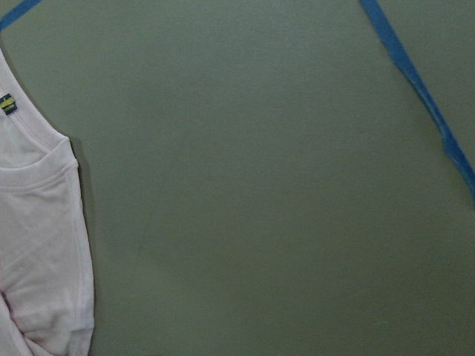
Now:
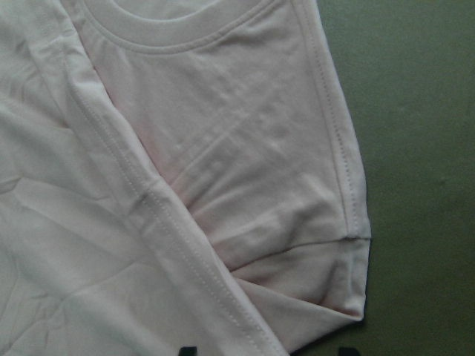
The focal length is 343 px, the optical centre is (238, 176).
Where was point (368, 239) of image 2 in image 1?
[91, 329]
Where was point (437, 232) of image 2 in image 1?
[121, 332]
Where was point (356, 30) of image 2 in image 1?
[99, 211]
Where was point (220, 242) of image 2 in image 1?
[18, 317]
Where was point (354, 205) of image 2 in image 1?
[84, 311]
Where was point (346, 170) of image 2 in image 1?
[84, 291]
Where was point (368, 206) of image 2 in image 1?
[94, 311]
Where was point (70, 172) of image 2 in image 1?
out of view
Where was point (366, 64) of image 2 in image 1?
[101, 233]
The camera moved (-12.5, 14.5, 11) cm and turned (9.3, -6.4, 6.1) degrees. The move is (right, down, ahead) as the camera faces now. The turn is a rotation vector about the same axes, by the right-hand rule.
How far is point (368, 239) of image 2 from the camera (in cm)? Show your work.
Match in image 1: (91, 329)
Lens distortion: small
With the camera's turn undone = (91, 329) rotated by (-9.3, 6.4, -6.1) degrees = (144, 408)
Shift in x = 144 - 368 = -224 px
Pixels from centre = 144 - 238 = -94 px
Depth = (focal length * move right - pixels from centre * move ahead) / shift = (343 * (-12.5) - (-94) * 11) / (-224) = (-4287.5 - (-1034)) / (-224) = -3253.5 / (-224) = 14.5 cm
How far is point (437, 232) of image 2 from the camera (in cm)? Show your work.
Match in image 1: (121, 332)
Lens distortion: small
With the camera's turn undone = (121, 332) rotated by (-9.3, 6.4, -6.1) degrees = (175, 410)
Shift in x = 175 - 437 = -262 px
Pixels from centre = 175 - 238 = -63 px
Depth = (focal length * move right - pixels from centre * move ahead) / shift = (343 * (-12.5) - (-63) * 11) / (-262) = (-4287.5 - (-693)) / (-262) = -3594.5 / (-262) = 13.7 cm
